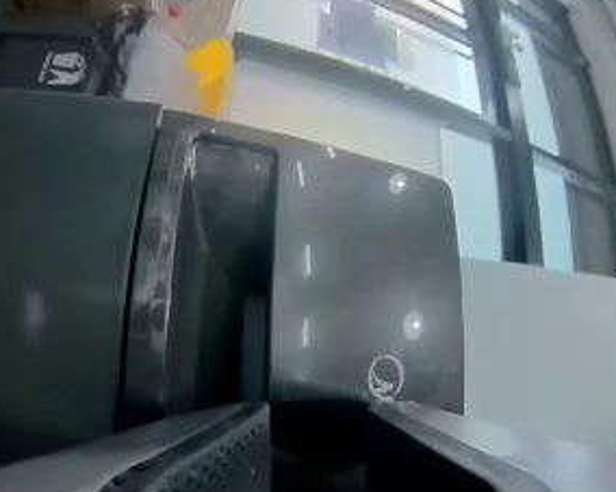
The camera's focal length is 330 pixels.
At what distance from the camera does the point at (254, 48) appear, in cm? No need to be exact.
Roughly 143 cm.

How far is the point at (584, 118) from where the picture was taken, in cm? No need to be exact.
Somewhere near 268 cm.

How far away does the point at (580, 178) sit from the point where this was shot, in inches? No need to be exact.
I'd say 90 in.

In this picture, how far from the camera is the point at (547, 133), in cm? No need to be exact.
226 cm from the camera.

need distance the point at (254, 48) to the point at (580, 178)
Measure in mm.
~2726 mm

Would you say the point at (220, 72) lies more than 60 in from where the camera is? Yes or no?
No

